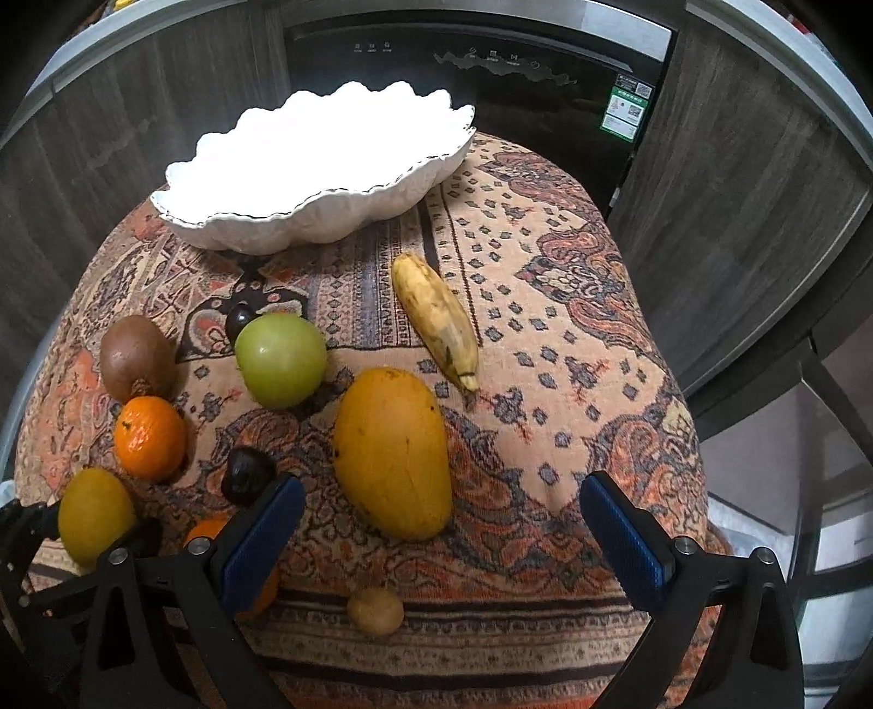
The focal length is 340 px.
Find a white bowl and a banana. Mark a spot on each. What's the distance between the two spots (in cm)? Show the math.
White bowl: pixel (262, 232), depth ≈ 16.4 cm
Banana: pixel (437, 320), depth ≈ 16.3 cm
Offset across the image ≈ 11.7 cm
Depth offset = 16.4 − 16.3 = 0.1 cm
Straight-line distance = √(offset across the image² + depth offset²) = √(11.7² + 0.1²) = 11.7 cm
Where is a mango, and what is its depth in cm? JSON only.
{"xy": [394, 451], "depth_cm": 12.6}
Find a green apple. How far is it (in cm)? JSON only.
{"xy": [280, 360], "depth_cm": 13.9}
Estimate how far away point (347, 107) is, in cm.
28.0
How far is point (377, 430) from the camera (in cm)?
12.8
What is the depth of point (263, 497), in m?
0.088
